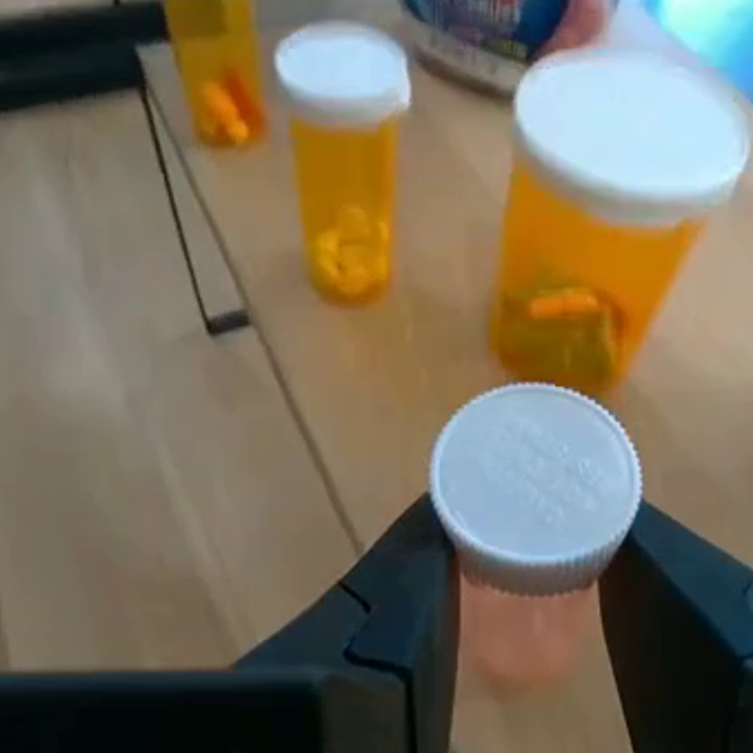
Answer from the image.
Is the white cap near (534, 472) more than 60 mm wide, edge to edge? (yes/no)
Answer:
no
